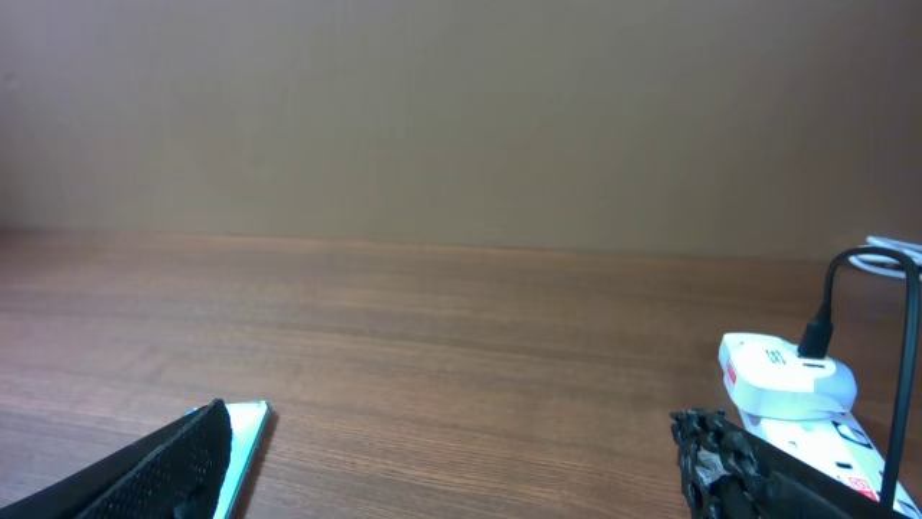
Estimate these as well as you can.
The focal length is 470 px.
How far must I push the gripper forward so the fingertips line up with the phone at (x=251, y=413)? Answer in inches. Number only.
7.9
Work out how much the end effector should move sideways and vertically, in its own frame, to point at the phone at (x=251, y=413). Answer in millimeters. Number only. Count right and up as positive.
[-158, -184]
